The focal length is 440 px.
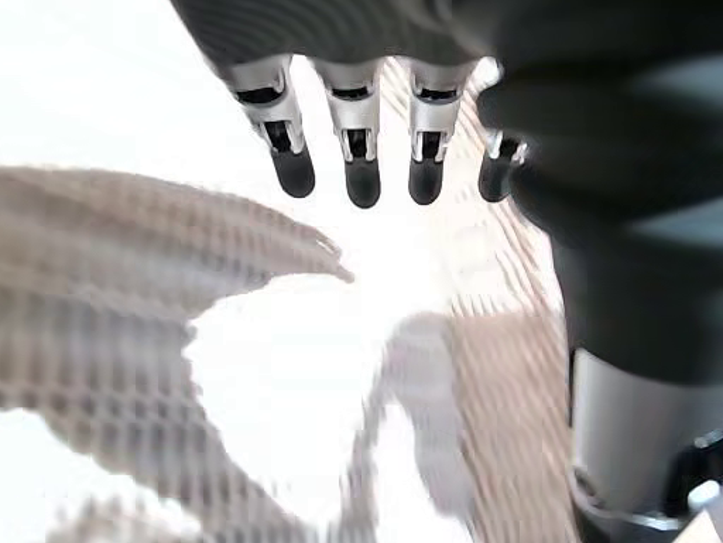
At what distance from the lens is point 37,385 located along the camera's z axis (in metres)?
0.100

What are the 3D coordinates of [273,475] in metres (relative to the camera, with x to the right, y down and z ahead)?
(-0.027, 0.063, 0.132)

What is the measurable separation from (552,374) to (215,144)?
0.191 meters

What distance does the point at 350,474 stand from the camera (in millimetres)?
155

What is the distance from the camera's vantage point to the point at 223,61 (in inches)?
3.40

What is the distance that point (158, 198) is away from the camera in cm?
14.4

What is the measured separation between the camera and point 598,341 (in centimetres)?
6.6

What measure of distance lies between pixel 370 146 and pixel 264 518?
11.7 centimetres

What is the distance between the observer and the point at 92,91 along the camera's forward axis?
141mm

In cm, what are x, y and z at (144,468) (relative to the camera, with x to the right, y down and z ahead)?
(-5.5, 5.0, 10.9)

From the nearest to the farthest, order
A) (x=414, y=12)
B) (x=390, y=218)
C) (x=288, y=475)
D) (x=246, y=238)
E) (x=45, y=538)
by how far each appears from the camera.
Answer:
(x=414, y=12) → (x=45, y=538) → (x=288, y=475) → (x=246, y=238) → (x=390, y=218)

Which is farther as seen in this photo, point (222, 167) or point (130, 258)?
point (222, 167)

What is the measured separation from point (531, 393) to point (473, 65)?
0.174 meters

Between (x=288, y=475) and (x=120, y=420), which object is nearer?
(x=120, y=420)

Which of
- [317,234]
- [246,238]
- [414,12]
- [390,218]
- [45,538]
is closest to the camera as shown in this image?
[414,12]

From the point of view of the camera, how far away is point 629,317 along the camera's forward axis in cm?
6.1

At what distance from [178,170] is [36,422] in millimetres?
88

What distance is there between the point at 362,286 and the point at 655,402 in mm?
149

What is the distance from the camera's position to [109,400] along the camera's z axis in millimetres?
109

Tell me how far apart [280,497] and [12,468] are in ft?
0.226

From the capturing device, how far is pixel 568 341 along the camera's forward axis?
0.239ft

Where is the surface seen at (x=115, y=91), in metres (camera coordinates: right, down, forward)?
(-0.076, -0.055, 0.147)

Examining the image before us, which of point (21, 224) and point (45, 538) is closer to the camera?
point (45, 538)
